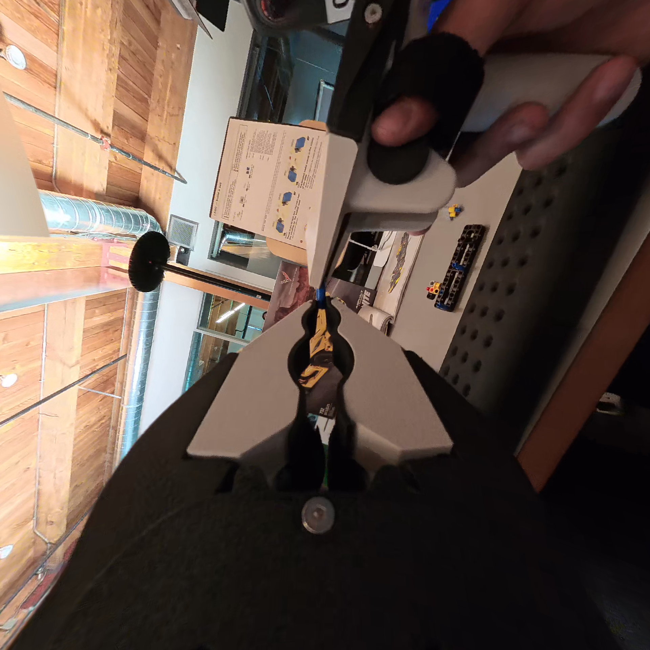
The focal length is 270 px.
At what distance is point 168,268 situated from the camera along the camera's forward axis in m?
1.808

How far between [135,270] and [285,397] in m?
2.004

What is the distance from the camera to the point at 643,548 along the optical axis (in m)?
0.153

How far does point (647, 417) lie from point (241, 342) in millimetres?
4455

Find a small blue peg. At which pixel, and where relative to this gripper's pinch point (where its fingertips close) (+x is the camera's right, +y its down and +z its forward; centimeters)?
(320, 294), offset (-0.2, -0.1, -1.3)

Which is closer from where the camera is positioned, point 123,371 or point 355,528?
point 355,528

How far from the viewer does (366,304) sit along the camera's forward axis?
2.362ft

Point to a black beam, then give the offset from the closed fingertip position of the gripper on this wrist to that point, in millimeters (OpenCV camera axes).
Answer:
[459, 267], offset (155, -52, 162)

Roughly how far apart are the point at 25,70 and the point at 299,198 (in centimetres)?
313.4

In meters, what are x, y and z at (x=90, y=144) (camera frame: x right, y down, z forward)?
(-2.155, -1.657, 2.506)

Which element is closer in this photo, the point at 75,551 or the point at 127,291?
the point at 75,551

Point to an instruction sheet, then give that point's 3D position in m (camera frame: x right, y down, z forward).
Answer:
[271,179], at (-0.147, -0.397, 0.744)

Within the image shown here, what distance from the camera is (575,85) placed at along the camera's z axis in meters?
0.115

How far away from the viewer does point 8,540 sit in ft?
10.842

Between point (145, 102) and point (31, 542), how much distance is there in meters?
5.978

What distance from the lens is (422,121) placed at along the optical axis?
10.8 centimetres

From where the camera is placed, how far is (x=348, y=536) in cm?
4.7

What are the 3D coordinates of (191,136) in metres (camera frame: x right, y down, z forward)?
(-1.768, -2.498, 3.610)

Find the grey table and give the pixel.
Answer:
(489, 225)

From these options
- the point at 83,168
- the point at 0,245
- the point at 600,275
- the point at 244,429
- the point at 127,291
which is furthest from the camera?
the point at 127,291

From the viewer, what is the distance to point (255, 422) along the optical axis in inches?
2.78
